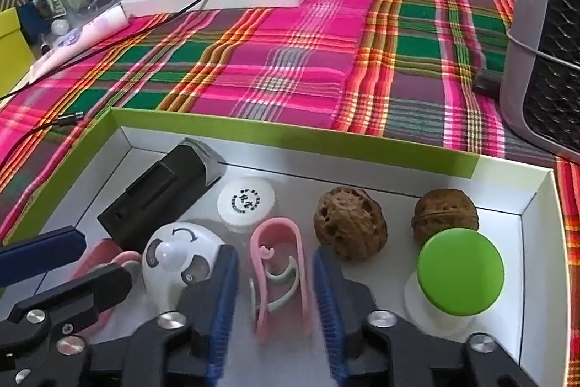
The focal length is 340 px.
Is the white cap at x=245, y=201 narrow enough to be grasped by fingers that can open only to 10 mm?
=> no
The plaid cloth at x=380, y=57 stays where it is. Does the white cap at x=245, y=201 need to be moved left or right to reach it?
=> right
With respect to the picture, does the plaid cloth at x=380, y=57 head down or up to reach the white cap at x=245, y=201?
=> down
